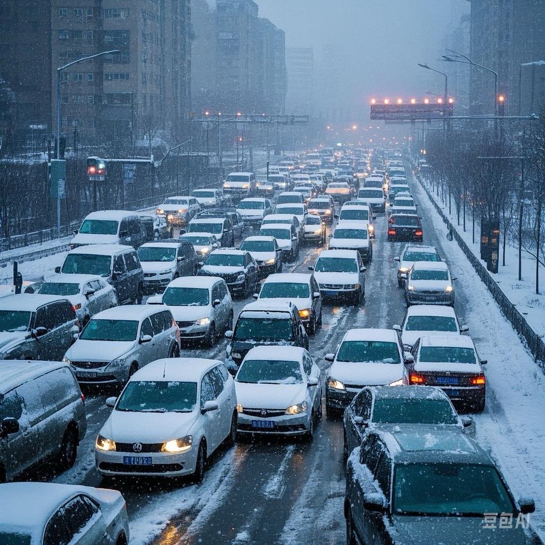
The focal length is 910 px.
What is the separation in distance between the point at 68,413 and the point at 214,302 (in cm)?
1101

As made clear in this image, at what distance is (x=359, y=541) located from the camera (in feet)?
30.0

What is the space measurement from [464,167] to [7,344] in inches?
1638

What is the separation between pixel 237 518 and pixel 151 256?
72.0 ft

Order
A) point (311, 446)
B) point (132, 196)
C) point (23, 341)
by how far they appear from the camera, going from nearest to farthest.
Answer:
point (311, 446)
point (23, 341)
point (132, 196)

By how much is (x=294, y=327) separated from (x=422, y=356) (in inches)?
136

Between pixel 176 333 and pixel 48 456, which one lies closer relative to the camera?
pixel 48 456

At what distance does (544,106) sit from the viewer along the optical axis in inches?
2111

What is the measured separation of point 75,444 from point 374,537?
6.60 meters

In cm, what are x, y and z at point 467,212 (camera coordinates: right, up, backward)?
(1360, 417, -6319)

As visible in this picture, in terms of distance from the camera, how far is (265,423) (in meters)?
15.0

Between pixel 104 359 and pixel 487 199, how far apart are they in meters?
30.7

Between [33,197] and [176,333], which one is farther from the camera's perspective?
[33,197]

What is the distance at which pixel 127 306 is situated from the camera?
2041cm

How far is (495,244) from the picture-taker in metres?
37.6

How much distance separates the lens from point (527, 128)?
51.2 metres

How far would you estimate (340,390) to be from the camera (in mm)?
16703

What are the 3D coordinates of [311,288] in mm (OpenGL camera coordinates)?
(1132, -470, -26234)

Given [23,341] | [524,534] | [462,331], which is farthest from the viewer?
[462,331]

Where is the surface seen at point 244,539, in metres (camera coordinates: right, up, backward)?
(-0.33, -3.07, -10.43)

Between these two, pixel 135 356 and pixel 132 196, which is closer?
pixel 135 356

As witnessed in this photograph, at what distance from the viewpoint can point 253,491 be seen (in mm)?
12406

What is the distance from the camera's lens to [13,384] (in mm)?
12109
